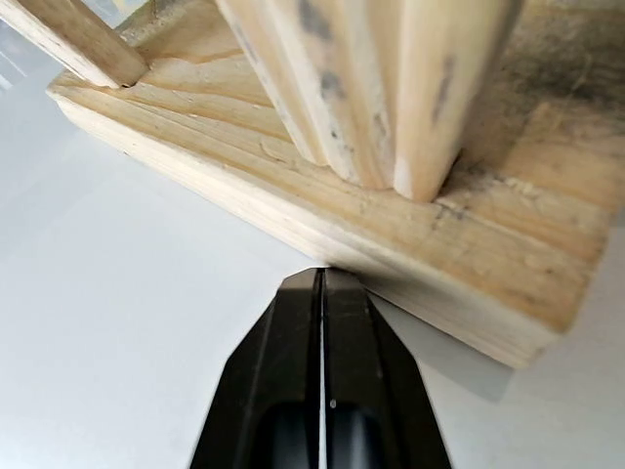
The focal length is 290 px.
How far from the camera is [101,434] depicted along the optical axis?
4.02 inches

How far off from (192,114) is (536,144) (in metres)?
0.112

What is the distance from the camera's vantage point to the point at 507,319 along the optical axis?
61 millimetres

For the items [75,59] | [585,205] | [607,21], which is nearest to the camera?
[585,205]

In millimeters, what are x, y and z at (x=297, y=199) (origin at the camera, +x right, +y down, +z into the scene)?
(-6, -15, 79)

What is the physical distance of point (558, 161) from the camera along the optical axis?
6.5cm

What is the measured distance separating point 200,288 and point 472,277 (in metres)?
0.099

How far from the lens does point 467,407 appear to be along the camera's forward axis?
8.3cm

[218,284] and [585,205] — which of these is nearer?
[585,205]

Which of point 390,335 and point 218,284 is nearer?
point 390,335

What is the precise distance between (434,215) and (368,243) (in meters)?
0.016

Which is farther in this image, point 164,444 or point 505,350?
point 164,444

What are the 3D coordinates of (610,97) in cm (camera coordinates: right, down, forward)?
(7.1, -3.9, 7.0)

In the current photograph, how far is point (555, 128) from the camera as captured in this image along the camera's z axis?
0.225ft

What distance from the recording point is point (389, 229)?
69mm

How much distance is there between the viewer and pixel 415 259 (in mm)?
65

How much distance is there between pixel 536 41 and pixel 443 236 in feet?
0.227

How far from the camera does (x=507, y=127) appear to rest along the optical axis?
7.3 centimetres

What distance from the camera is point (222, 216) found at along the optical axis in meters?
0.136

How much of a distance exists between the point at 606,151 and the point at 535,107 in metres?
0.019

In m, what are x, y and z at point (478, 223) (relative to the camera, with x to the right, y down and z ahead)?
(0.034, -0.007, 0.064)

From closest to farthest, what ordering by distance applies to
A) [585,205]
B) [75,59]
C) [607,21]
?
1. [585,205]
2. [607,21]
3. [75,59]
